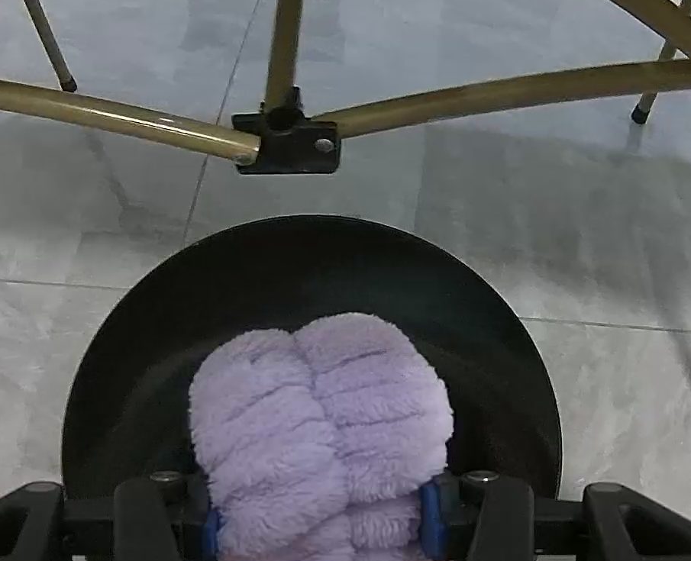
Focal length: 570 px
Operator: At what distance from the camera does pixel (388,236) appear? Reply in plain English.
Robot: 27.5 cm from the camera.
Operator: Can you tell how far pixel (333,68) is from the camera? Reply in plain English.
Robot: About 74.1 cm.
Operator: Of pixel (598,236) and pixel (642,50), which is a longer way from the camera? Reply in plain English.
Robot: Pixel (642,50) is the farther one.
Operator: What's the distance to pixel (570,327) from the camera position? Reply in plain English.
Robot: Somewhere near 54.7 cm.
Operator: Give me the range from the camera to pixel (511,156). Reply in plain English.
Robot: It's roughly 66.1 cm from the lens.
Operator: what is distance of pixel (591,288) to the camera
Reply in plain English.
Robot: It's 57.0 cm away.
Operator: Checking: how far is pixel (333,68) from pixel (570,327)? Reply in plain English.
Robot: The distance is about 45.8 cm.
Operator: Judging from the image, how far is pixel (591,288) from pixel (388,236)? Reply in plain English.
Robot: approx 38.3 cm
